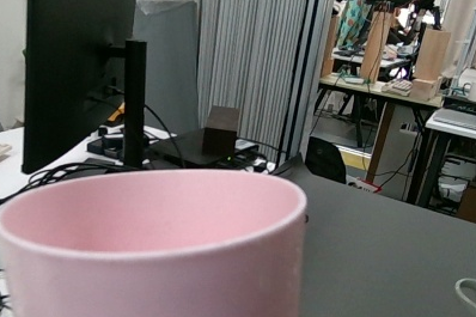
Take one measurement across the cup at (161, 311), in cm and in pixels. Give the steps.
Actual size ≈ 6.1 cm
Endpoints: (13, 311), (298, 311)
Apparent size = 298 - 13 = 285 px
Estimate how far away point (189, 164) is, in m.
1.084
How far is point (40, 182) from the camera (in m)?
0.978
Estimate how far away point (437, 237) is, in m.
0.974
